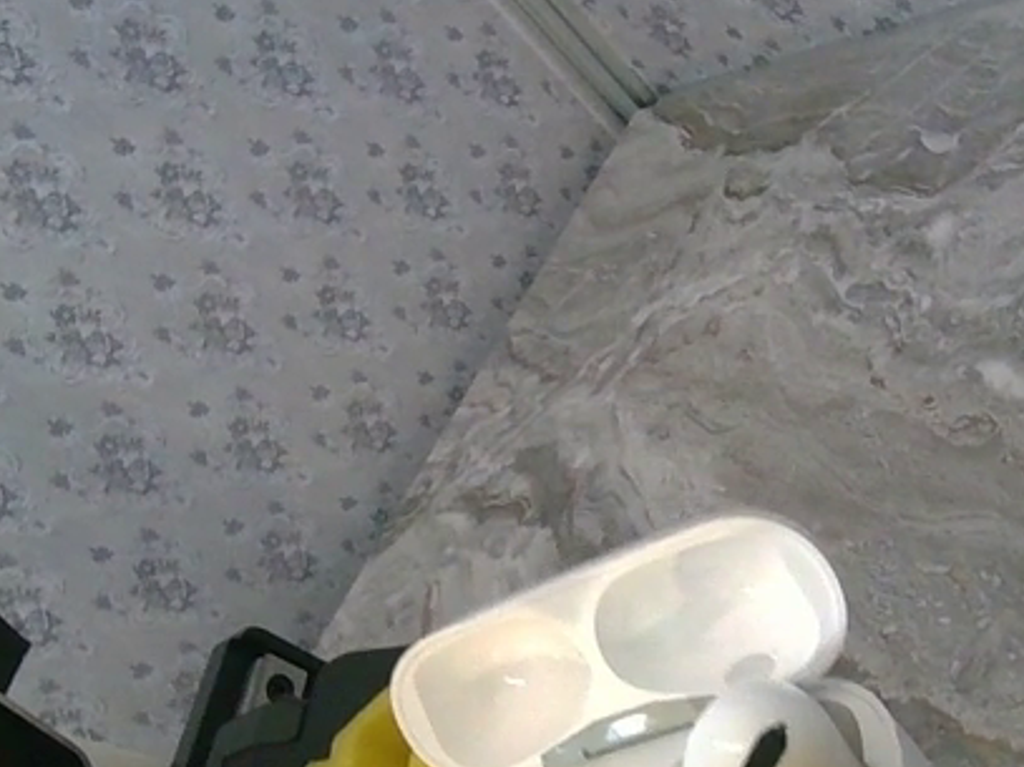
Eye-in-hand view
I'd like to know the width of the lid at pixel (715, 602). No need to be exact. -> 2 cm.
How far off is the lid at pixel (715, 602) from the earbud at pixel (771, 760)? No need to be exact. -> 2 cm.
what depth is the lid at pixel (715, 602) at
No need to be exact. -> 11 cm.
